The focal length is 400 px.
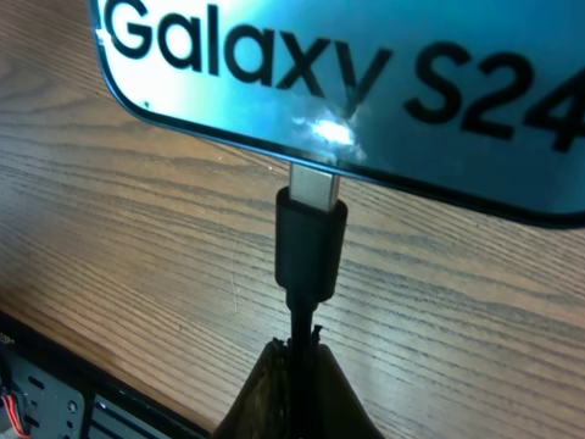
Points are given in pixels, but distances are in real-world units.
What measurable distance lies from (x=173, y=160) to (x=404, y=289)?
0.16m

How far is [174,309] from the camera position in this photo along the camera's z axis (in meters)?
0.28

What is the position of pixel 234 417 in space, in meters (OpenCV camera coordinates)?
(-0.009, 0.031, 0.062)

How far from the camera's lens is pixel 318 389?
0.07m

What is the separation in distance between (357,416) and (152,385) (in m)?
0.29

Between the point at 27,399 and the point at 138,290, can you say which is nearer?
the point at 138,290

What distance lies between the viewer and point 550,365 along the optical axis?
202 millimetres

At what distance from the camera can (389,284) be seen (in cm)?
22.1

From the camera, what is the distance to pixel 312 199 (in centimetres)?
7.5

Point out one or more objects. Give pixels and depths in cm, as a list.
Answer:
- black connector [311, 249]: 8.0 cm

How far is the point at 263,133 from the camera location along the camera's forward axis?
61 millimetres

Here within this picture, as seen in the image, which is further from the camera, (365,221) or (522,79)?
(365,221)

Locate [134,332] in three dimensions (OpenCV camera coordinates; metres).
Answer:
(-0.116, 0.083, 0.296)

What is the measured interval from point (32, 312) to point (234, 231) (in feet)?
0.68

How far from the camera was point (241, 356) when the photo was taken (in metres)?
0.27

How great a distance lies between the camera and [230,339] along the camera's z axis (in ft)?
0.88

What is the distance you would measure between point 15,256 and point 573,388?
0.39 meters

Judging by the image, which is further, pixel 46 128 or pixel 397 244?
pixel 46 128
